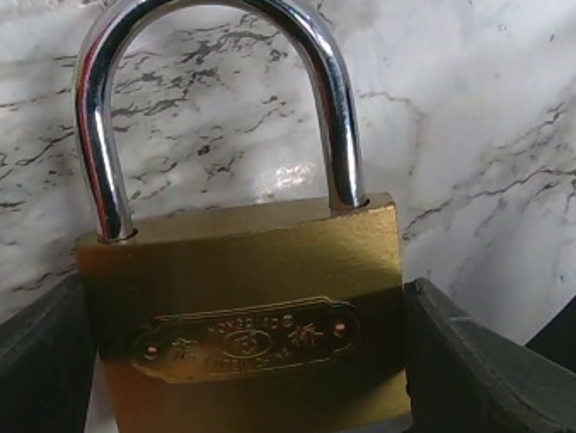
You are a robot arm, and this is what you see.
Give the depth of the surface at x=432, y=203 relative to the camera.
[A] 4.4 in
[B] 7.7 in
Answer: B
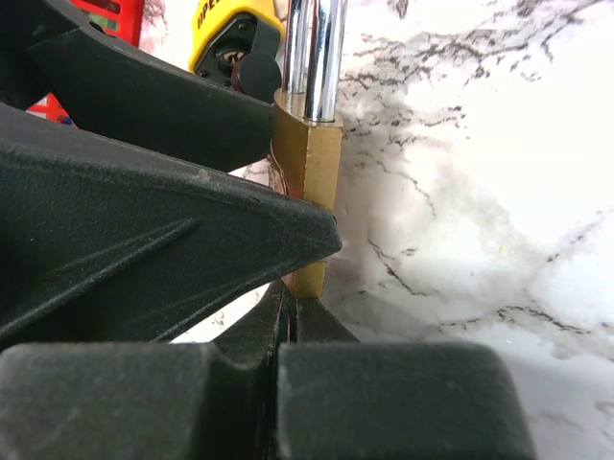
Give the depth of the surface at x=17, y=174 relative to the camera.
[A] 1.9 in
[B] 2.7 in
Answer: B
